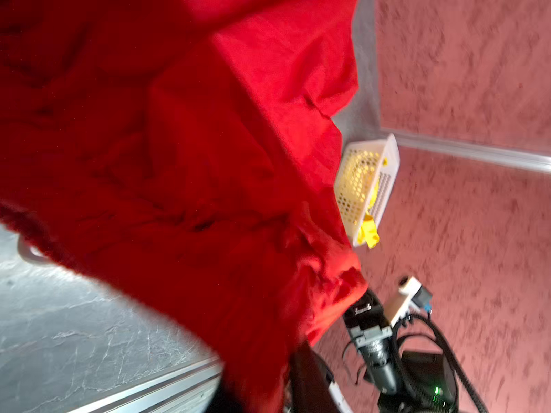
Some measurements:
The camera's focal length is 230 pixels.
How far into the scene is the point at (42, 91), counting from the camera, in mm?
It's 119 millimetres away.

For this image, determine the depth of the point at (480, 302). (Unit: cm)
The camera is 70.3 centimetres from the point at (480, 302).

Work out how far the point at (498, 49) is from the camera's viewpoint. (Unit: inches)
That's 19.7 inches.

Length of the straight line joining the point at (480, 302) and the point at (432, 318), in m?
About 0.137 metres.

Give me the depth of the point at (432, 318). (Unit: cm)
Looks like 73.5 centimetres.

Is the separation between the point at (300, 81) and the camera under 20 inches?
yes

